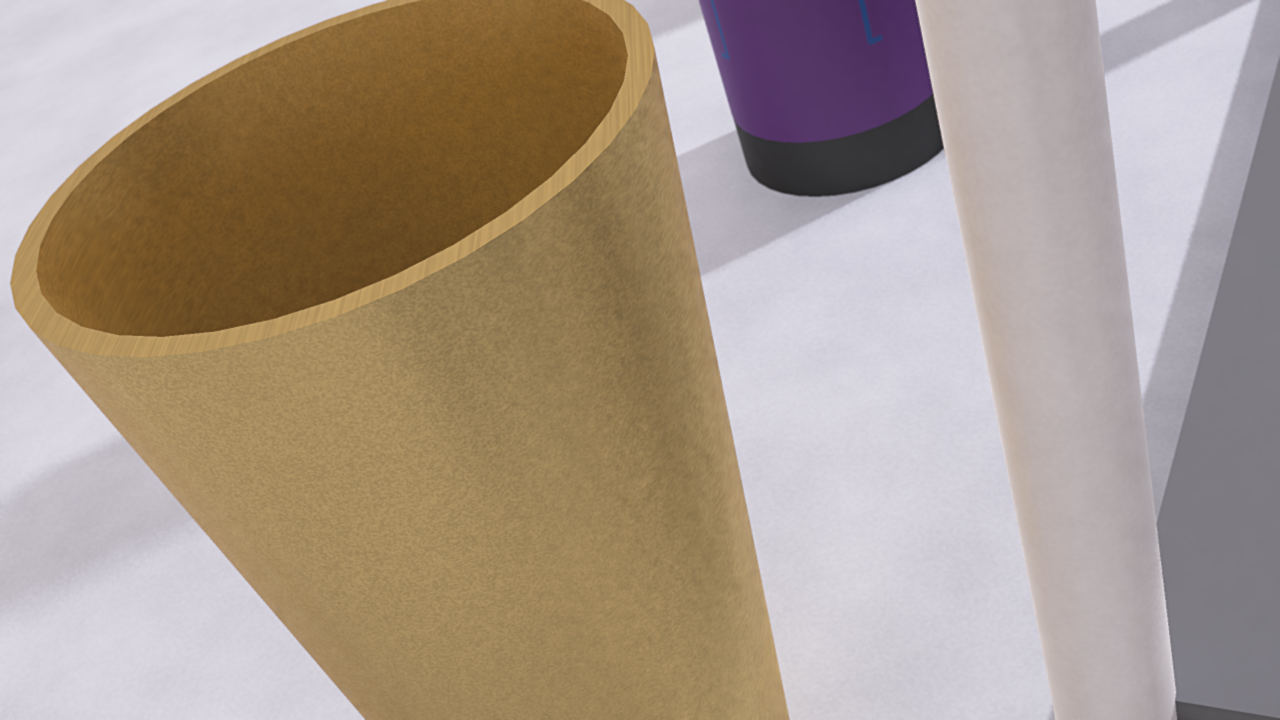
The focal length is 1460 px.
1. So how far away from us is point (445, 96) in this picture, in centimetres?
19.6
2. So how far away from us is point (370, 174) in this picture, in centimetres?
20.1
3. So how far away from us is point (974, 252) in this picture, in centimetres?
14.9
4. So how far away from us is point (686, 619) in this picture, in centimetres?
17.9
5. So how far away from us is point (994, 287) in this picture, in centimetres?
14.9
